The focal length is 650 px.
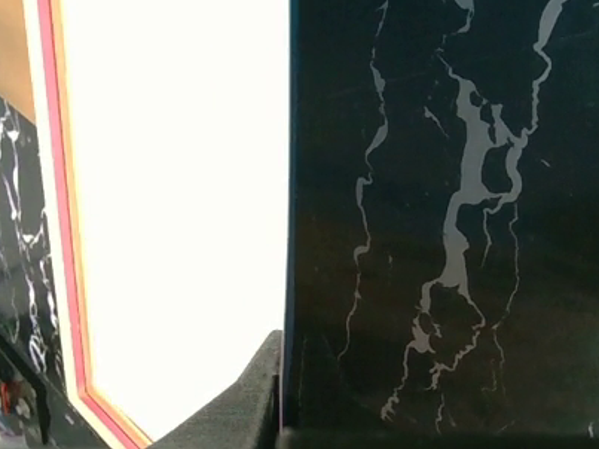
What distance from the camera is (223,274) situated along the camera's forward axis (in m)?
0.277

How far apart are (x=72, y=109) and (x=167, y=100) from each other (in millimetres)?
82

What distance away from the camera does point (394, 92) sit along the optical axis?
0.194 metres

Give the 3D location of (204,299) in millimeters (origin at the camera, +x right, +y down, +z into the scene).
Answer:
(-43, 34, 293)

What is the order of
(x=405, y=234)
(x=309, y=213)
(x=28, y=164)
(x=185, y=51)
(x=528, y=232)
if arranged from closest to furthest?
(x=528, y=232)
(x=405, y=234)
(x=309, y=213)
(x=185, y=51)
(x=28, y=164)

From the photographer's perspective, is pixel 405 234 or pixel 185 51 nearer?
pixel 405 234

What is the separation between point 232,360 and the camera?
291 mm

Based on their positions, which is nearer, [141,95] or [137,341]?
[141,95]

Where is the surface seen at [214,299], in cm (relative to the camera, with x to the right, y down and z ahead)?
(-3.7, 3.4, 28.7)

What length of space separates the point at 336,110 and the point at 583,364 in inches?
4.25

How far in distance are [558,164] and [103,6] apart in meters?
0.211

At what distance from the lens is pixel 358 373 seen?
0.238 m

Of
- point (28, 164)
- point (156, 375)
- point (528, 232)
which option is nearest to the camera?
point (528, 232)

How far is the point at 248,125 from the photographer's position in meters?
0.240

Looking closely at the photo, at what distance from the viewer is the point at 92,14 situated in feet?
0.971

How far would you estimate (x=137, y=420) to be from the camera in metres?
0.385

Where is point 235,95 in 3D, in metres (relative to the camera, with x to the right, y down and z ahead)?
(-0.023, -0.047, 0.241)

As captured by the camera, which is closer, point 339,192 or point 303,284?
point 339,192

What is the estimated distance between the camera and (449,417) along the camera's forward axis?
0.692 ft

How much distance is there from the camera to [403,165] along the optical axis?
0.198 metres

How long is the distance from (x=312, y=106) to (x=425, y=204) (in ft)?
0.175

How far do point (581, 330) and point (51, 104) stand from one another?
10.61 inches

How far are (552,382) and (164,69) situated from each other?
190mm
